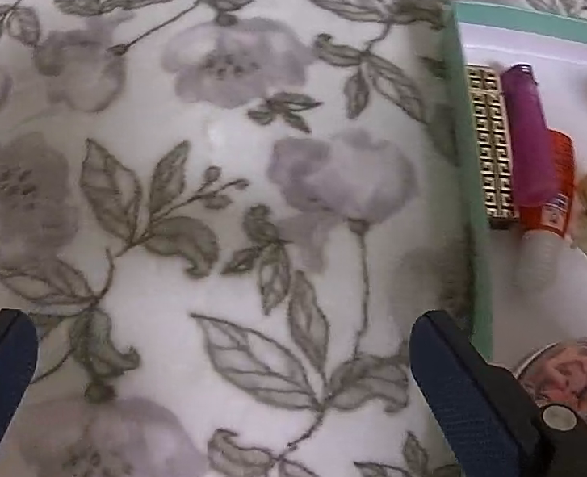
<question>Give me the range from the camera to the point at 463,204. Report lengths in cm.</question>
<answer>22.3 cm</answer>
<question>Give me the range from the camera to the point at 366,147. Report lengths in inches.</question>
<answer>9.0 in</answer>
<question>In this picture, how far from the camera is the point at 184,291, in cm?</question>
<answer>20.5 cm</answer>
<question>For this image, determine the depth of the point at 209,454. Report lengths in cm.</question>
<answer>18.6 cm</answer>
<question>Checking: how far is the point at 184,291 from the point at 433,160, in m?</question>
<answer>0.130 m</answer>
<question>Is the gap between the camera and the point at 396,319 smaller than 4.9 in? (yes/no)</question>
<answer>no</answer>
